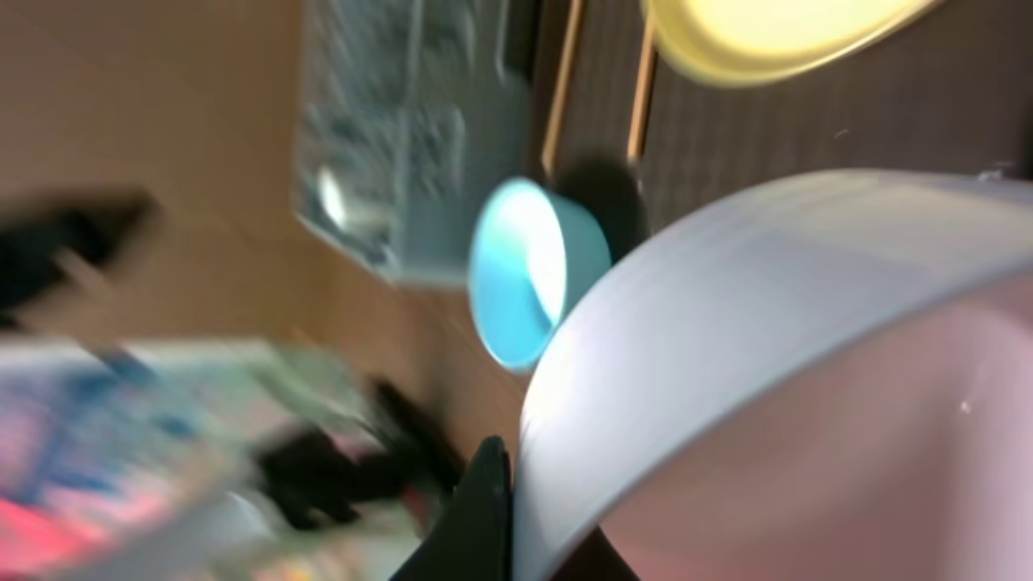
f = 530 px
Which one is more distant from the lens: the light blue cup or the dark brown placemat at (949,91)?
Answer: the light blue cup
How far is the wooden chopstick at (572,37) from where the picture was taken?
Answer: 14.4 inches
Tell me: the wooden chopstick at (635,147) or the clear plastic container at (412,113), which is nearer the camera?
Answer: the wooden chopstick
